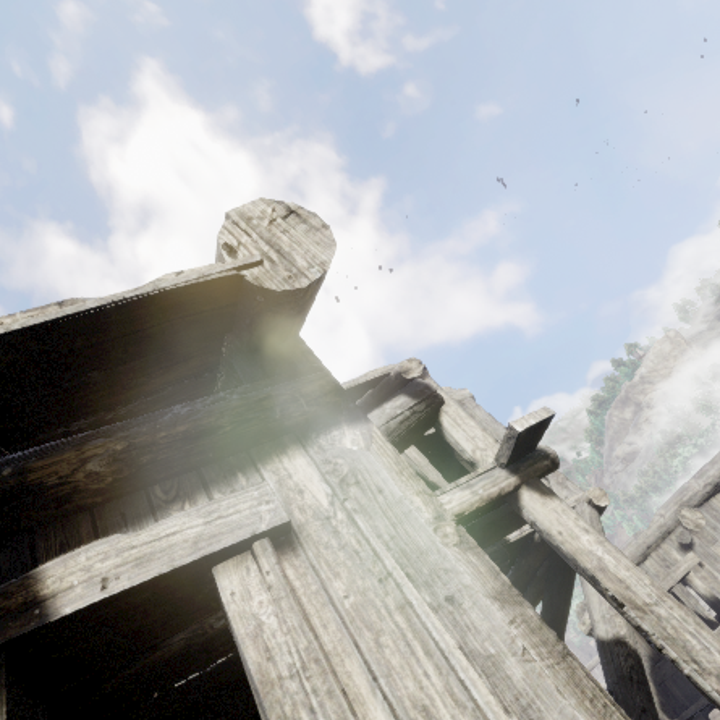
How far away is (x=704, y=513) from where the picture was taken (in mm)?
10790

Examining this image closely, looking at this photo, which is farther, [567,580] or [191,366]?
[567,580]

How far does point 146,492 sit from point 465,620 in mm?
1384

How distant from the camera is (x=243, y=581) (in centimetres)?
182

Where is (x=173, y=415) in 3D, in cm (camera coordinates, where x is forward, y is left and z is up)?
(233, 88, -26)

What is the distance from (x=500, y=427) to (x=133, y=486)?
299 inches

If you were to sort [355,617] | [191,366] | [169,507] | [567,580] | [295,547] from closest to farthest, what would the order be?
1. [355,617]
2. [295,547]
3. [169,507]
4. [191,366]
5. [567,580]

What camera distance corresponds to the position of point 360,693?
5.22 feet

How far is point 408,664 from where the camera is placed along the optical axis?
5.48 feet

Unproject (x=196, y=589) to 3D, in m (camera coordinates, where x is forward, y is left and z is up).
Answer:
(1.94, 0.65, -0.90)

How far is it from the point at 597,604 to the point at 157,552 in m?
6.73

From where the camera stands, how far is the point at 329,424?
8.12 feet

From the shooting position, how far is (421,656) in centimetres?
169

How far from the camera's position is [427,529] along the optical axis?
6.46ft

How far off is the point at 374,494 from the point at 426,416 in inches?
151

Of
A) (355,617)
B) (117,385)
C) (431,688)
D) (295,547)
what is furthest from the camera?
(117,385)

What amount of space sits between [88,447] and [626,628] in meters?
6.91

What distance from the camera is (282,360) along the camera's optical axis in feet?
9.00

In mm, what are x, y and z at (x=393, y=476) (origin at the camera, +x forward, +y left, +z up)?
(2162, -130, -489)

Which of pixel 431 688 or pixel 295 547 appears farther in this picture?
pixel 295 547

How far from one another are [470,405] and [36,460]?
7921 mm

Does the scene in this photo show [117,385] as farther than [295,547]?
Yes

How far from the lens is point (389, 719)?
5.07 ft
